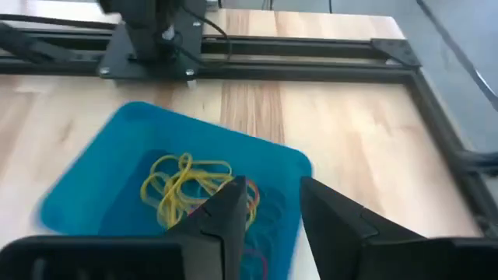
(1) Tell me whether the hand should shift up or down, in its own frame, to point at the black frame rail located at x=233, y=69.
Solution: up
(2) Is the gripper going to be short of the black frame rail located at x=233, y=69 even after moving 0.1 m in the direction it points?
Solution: Yes.
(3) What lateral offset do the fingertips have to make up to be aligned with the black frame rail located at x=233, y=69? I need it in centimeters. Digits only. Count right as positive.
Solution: -3.5
